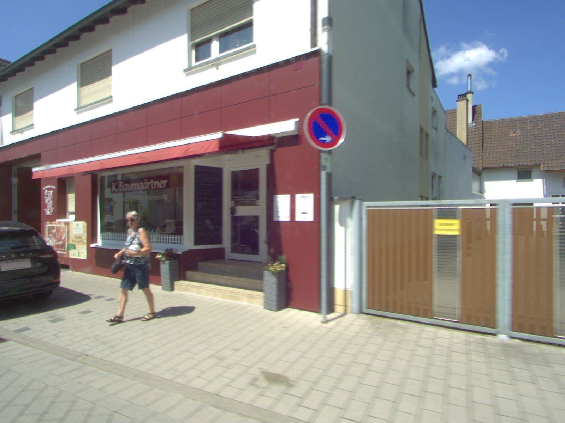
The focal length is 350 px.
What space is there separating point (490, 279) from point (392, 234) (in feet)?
4.29

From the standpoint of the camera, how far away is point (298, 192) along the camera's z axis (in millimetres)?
5634

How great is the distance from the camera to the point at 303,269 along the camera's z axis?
5.61 m

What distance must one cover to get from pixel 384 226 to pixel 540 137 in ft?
82.0

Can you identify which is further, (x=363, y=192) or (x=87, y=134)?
(x=87, y=134)

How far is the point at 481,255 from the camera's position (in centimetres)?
460

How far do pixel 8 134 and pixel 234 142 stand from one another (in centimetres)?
1173

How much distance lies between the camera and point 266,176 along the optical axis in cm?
731

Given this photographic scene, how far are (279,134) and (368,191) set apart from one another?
257 centimetres

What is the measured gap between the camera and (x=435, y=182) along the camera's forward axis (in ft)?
47.6

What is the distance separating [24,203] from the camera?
13299mm

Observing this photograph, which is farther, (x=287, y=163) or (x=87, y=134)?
(x=87, y=134)

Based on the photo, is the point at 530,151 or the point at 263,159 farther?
the point at 530,151

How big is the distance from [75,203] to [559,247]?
11.1 m

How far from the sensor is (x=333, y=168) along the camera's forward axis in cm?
546

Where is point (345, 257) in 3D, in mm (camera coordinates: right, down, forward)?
(968, 692, 5457)

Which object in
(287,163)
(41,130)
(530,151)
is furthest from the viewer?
(530,151)

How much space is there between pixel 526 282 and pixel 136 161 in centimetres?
585

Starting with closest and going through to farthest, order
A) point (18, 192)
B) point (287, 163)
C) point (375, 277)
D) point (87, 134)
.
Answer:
point (375, 277) → point (287, 163) → point (87, 134) → point (18, 192)

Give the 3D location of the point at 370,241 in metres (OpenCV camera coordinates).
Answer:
(1.33, 0.45, 5.37)

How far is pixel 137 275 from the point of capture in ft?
16.4

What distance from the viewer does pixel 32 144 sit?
1102 centimetres

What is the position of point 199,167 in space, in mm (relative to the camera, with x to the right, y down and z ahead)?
(-1811, -924, 7483)
